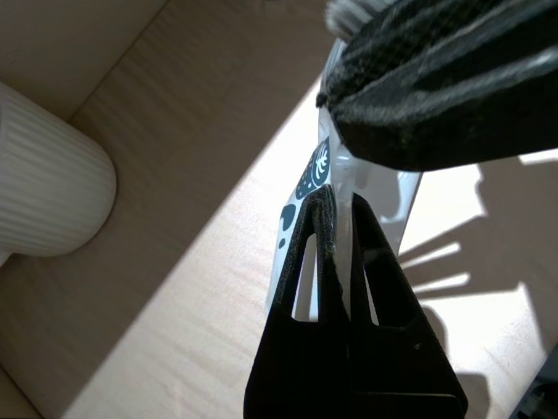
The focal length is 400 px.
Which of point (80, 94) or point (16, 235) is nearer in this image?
point (16, 235)

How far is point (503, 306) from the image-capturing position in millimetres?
209

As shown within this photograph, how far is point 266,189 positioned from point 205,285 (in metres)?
0.071

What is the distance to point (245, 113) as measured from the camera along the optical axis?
27.8 cm

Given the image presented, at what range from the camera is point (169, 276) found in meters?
0.260

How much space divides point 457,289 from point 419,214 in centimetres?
4.7

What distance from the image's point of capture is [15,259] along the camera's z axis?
0.952ft

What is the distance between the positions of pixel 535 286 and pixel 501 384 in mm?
55

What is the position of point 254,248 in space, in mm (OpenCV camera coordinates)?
(-15, 25, 250)

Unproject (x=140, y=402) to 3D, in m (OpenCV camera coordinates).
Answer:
(-0.082, 0.115, 0.242)

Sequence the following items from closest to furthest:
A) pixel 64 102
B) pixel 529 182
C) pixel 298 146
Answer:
pixel 529 182 < pixel 298 146 < pixel 64 102

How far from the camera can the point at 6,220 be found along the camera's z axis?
21.9 cm

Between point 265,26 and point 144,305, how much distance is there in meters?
0.211

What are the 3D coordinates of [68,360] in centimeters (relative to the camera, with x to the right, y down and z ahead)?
(-13.4, 9.6, 26.0)

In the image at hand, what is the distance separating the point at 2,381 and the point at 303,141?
0.246 meters

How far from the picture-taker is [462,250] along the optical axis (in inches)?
8.66

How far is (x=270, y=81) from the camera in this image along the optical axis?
0.920ft

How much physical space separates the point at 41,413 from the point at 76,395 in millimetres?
26

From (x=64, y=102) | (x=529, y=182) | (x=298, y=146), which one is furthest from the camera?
(x=64, y=102)

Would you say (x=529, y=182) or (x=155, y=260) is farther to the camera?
(x=155, y=260)

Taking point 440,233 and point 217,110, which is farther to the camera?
point 217,110

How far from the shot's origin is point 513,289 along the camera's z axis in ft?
0.688

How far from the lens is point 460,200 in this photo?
0.227m
